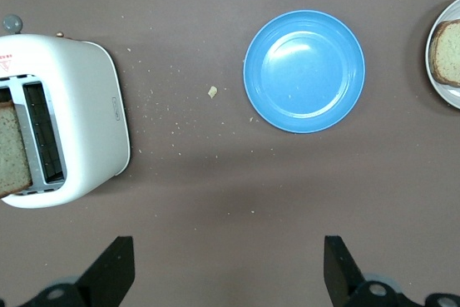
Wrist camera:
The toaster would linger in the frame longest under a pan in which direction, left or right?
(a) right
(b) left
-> b
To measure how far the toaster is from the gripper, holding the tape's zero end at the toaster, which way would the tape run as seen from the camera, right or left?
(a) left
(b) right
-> b
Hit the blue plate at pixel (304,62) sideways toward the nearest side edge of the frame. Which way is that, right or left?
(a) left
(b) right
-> b
